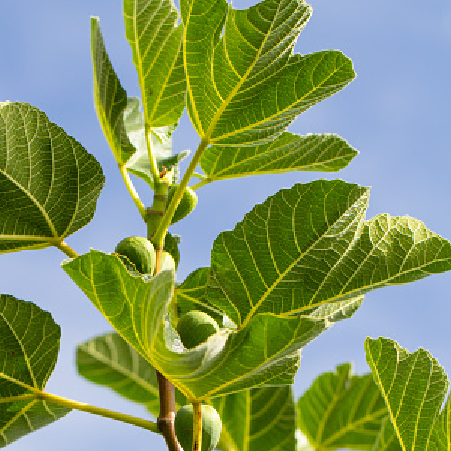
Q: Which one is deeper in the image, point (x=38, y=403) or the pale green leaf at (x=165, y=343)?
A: Point (x=38, y=403) is further.
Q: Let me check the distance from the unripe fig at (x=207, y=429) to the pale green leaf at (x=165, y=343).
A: Somewhere around 0.075 metres.
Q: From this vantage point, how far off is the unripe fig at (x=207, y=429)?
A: Its depth is about 0.790 metres.
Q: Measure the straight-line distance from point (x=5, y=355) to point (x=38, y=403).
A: It comes to 0.050 metres.
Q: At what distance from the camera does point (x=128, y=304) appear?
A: 0.766 metres, roughly.
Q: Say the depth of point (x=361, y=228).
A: 0.842 metres from the camera.
